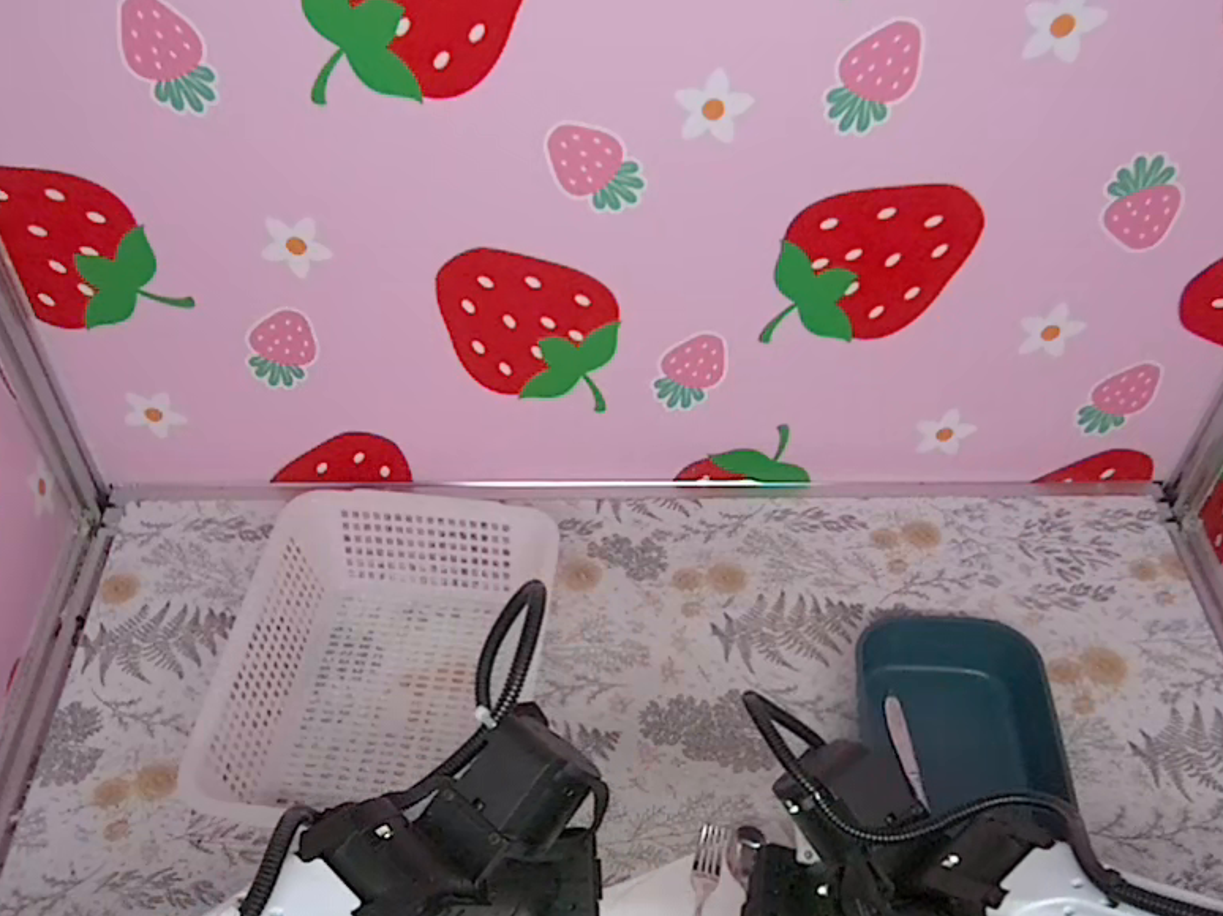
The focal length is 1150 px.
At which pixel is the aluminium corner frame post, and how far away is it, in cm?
(76, 409), 119.4 cm
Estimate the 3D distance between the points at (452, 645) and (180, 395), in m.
0.392
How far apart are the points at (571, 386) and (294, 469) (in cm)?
32.0
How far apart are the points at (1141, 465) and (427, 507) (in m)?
0.791
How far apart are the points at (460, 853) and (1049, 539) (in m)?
0.839
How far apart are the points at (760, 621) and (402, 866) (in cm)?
64.5
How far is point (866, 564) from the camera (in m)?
1.184
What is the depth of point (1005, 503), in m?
1.247
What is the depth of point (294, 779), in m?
1.018
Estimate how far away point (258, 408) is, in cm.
119.5
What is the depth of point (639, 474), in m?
1.277
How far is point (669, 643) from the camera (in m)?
1.118
